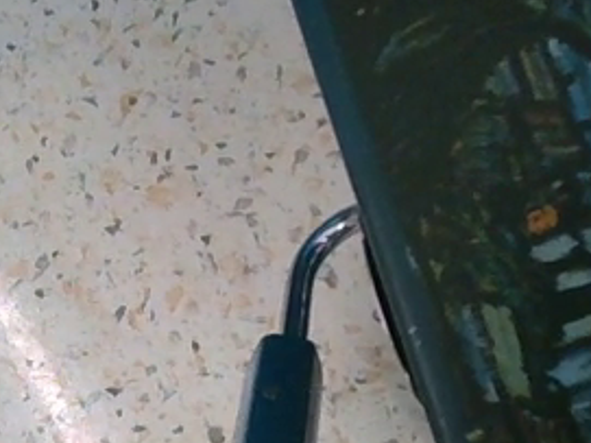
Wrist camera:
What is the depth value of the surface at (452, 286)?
75 mm

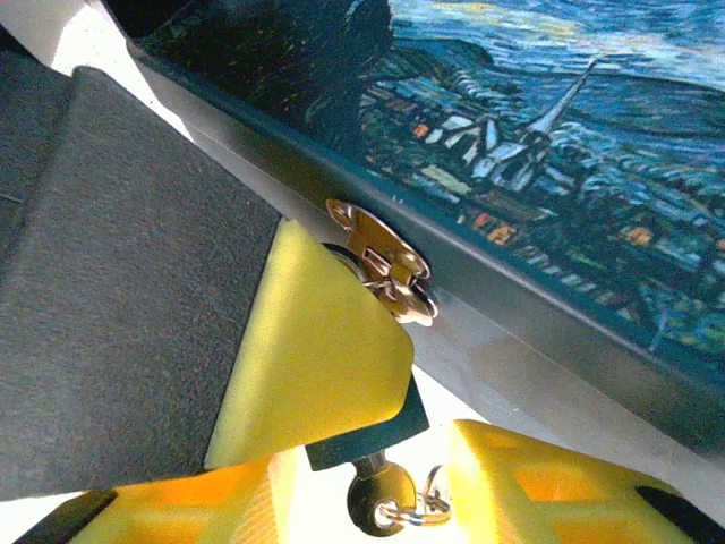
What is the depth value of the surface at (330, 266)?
63 mm

